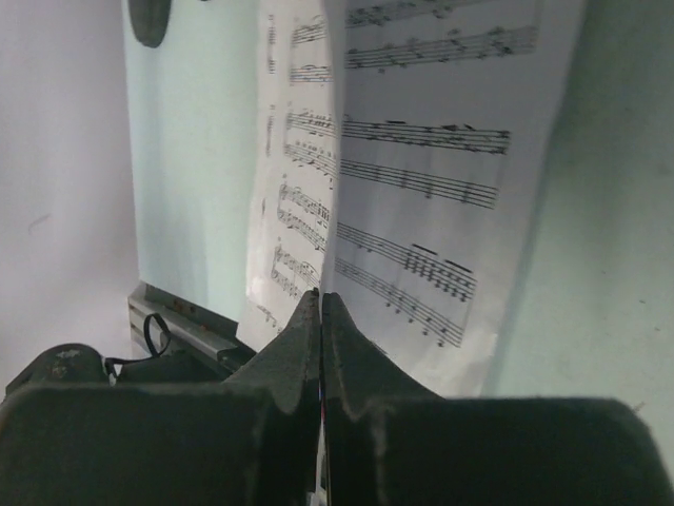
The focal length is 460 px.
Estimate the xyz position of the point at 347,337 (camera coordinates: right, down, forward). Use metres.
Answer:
(0.002, 0.020, 0.105)

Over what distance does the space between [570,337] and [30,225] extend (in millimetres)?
691

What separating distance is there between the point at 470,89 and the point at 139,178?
52.8 centimetres

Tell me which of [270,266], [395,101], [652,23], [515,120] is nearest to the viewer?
[652,23]

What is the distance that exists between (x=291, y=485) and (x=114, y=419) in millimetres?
32

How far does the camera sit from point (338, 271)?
24.9 centimetres

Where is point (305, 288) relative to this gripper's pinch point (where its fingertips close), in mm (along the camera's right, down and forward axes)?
(-14, 5, 127)

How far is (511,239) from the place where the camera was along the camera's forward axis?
163 mm

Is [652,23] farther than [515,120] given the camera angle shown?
No

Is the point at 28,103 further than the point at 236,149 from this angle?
Yes

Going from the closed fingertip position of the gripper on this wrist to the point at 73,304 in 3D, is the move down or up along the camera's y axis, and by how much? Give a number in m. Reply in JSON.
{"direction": "down", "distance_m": 0.058}

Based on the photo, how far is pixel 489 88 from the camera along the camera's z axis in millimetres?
165

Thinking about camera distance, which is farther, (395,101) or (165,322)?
(165,322)

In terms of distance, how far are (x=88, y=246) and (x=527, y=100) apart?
0.67m

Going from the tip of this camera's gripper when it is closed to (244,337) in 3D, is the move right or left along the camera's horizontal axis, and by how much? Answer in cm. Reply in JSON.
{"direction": "left", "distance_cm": 6.8}

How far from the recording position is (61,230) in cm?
64.0

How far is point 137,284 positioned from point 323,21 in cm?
58.3

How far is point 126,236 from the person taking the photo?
2.273 feet

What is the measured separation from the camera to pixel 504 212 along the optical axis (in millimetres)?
164

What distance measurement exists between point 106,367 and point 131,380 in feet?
0.08

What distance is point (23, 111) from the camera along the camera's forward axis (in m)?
0.60

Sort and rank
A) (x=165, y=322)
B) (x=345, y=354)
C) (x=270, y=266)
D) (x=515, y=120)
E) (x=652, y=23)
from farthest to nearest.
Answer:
(x=165, y=322) > (x=270, y=266) > (x=515, y=120) > (x=652, y=23) > (x=345, y=354)

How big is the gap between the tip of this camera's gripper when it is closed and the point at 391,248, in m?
0.07

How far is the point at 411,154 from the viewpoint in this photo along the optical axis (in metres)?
0.20

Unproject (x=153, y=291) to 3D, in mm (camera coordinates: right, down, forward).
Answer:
(-241, 50, 588)

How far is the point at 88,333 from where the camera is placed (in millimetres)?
669

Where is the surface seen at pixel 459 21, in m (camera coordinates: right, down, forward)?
(0.047, -0.088, 0.172)
